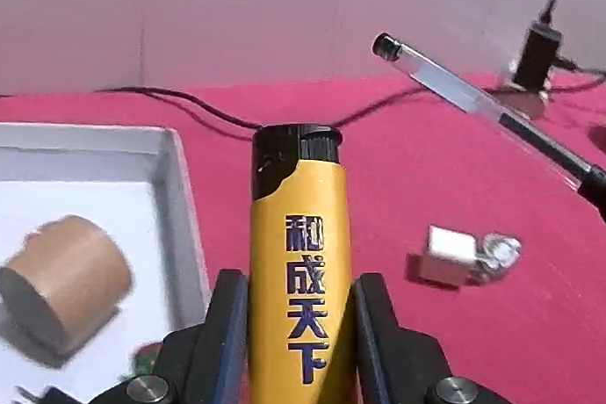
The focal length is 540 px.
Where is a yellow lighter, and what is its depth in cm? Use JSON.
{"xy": [301, 266], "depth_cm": 11.6}
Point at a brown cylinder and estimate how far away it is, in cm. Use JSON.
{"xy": [67, 282], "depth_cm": 21.4}
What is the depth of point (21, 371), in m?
0.214
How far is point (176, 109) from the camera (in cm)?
44.8
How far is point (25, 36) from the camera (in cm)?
39.8
